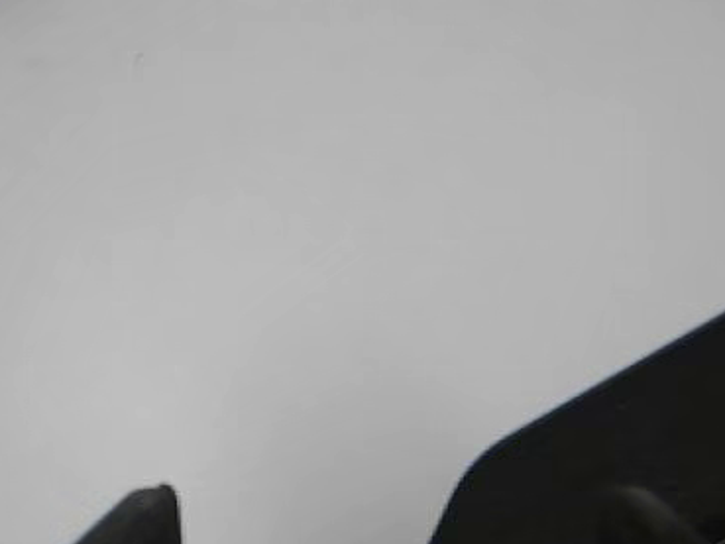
Comparing point (x=590, y=446) with point (x=73, y=489), the nearer to the camera is point (x=73, y=489).
By my estimate, point (x=519, y=489) is 1094 mm from the camera.
Point (x=150, y=442) lies at a distance from point (x=67, y=273) of about 69 mm.
From point (x=73, y=489) to point (x=340, y=372) it is 94 mm.
Point (x=278, y=279) and point (x=519, y=489) sit about 821 mm from each other.
